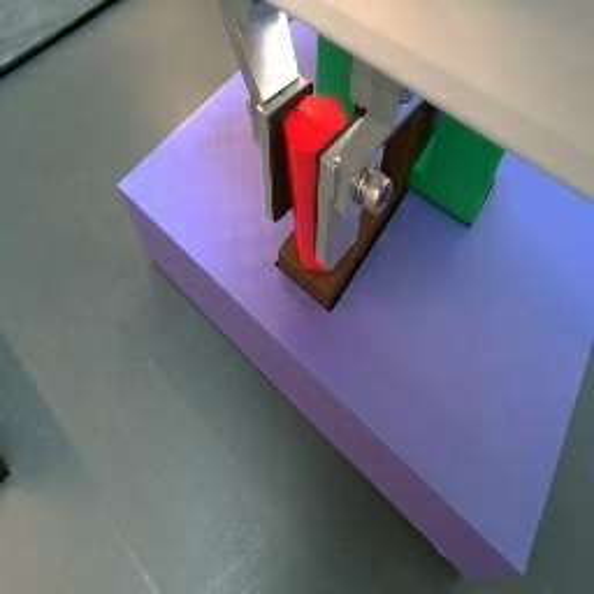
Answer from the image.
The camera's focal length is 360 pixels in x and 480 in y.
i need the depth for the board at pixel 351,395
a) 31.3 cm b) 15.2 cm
b

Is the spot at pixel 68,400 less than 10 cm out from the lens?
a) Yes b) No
b

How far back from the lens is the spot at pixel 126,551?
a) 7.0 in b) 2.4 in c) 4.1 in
a

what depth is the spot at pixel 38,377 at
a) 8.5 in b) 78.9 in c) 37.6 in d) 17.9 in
a

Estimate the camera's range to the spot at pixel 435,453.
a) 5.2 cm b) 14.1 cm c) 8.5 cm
b

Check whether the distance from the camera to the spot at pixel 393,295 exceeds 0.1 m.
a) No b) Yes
b

